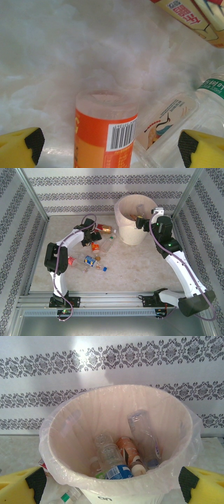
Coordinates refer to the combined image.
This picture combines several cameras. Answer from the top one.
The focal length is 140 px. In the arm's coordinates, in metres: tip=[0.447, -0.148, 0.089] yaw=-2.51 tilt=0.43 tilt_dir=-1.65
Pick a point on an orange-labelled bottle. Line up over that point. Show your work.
Orange-labelled bottle: pixel (105, 140)
Spot straight below the gripper: (106, 128)
Error right in the picture: about 0.000 m
Error up in the picture: about -0.011 m
Picture right, in the arm's axes = (cos(yaw), sin(yaw)) = (cos(-2.51), sin(-2.51)) = (-0.807, -0.590)
Picture up, in the arm's axes = (-sin(yaw), cos(yaw)) = (0.590, -0.807)
Move = error right * picture right + error up * picture up = 0.000 * (-0.807, -0.590) + (-0.011) * (0.590, -0.807) = (-0.006, 0.009) m
Goal = tip + move = (0.447, -0.148) + (-0.006, 0.009) = (0.441, -0.139) m
Length of the move = sqrt((-0.006)^2 + 0.009^2) = 0.011 m
Lined up already (within 0.02 m)? 0.011 < 0.02, so yes
